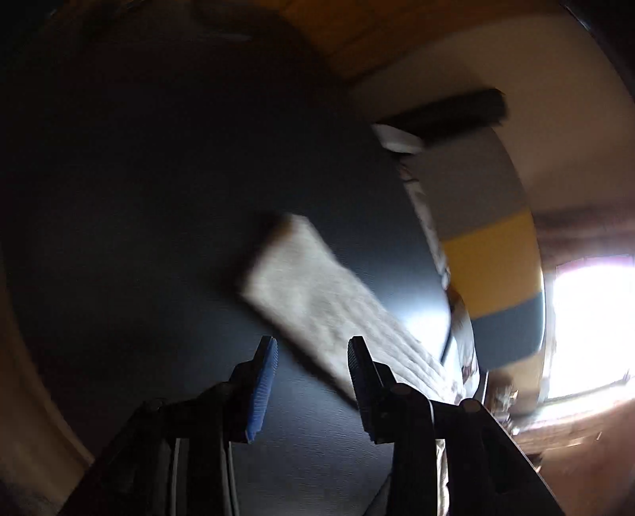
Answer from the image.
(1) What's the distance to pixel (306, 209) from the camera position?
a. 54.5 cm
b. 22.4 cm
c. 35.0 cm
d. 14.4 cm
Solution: b
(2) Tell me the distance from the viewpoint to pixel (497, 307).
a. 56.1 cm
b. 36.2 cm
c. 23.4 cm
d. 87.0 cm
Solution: d
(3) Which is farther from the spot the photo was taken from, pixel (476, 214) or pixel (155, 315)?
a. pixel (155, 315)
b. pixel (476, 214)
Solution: b
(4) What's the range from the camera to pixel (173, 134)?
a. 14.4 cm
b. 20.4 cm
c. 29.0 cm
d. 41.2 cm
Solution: a
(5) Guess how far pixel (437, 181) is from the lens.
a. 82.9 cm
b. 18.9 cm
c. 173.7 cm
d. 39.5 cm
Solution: a
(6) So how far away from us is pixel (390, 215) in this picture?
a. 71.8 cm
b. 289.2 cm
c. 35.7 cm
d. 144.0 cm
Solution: c
